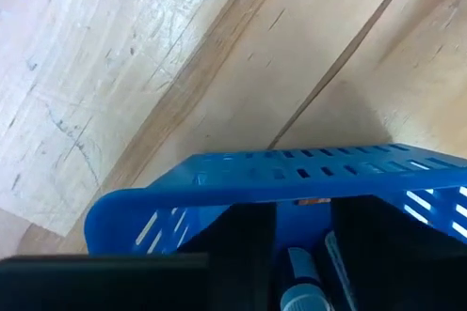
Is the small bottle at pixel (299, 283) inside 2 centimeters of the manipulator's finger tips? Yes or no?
No
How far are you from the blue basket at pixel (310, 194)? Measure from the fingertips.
Close to 1.5 inches.
